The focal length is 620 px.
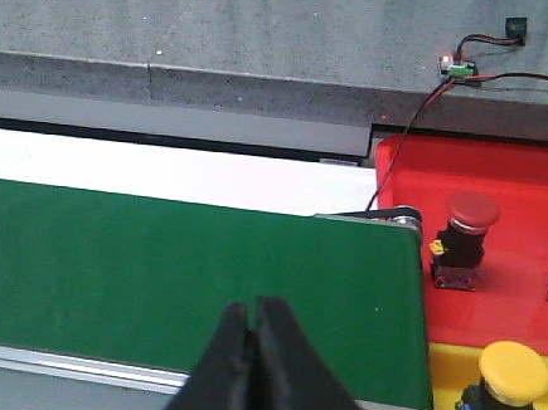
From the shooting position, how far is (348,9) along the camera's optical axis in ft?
2.324

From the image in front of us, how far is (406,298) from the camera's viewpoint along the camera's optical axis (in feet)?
1.315

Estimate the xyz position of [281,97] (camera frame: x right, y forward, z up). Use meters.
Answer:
(0.007, 0.589, 0.103)

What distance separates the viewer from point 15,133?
2.152ft

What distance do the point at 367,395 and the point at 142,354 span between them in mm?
128

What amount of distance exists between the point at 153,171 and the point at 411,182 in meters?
0.255

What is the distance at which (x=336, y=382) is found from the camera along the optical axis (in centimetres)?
8.5

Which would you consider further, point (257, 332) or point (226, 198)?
point (226, 198)

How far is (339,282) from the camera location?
0.409 metres

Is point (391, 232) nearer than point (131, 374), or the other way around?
point (131, 374)

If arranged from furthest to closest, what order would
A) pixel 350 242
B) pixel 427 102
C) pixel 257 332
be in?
pixel 427 102 > pixel 350 242 > pixel 257 332

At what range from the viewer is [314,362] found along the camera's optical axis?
90mm

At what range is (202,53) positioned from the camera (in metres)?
0.609

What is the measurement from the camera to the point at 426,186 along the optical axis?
1.993 feet

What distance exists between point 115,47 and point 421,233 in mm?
355

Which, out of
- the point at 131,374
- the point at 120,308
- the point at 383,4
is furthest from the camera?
the point at 383,4

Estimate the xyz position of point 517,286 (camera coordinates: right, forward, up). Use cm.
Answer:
(19.3, 50.7, -6.4)

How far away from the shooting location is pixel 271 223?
1.475ft

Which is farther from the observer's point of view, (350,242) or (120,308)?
(350,242)

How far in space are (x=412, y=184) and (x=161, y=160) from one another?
251 mm

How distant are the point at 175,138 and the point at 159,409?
0.334 m

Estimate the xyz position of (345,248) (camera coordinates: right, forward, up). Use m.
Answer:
(0.050, 0.433, -0.030)

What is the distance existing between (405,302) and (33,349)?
226 millimetres
